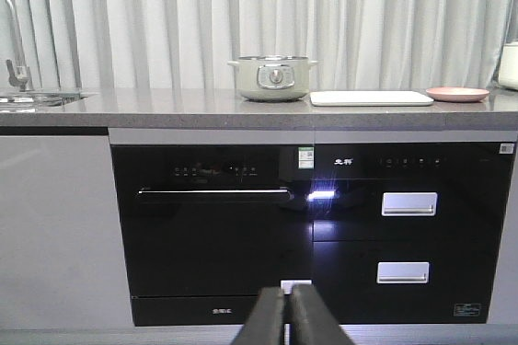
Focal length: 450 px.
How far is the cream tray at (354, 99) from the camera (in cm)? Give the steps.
Actual size ≈ 38.8 cm
Endpoints: (310, 99), (432, 99)
Size in the image = 432 - 310 = 122 px
Depth = focal length × actual size / size in the image = 450 × 38.8 / 122 = 143.1 cm
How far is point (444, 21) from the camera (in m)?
1.81
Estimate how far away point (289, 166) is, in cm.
133.8
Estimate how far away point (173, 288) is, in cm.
146.7
